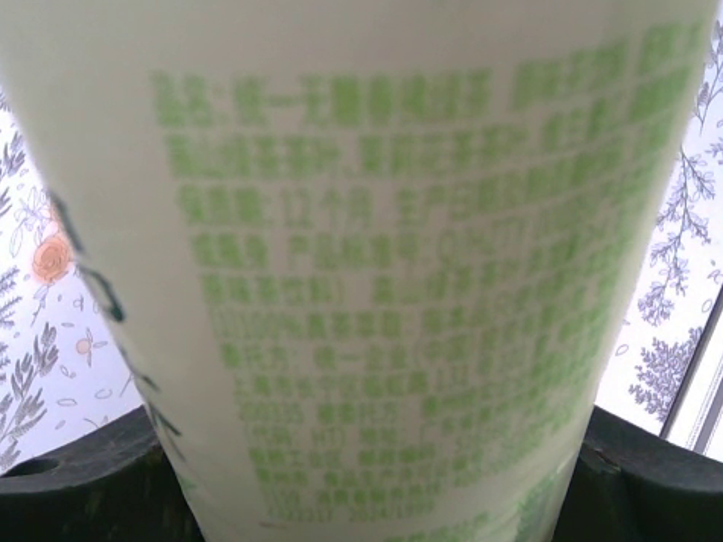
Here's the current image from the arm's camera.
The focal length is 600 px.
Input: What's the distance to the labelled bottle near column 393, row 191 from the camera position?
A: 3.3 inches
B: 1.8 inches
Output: B
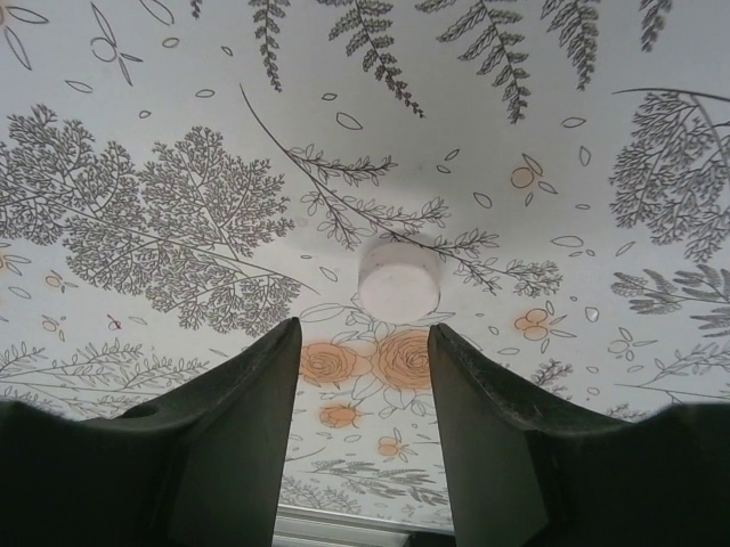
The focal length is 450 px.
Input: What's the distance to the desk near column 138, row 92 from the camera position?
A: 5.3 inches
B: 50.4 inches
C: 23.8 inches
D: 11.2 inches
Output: A
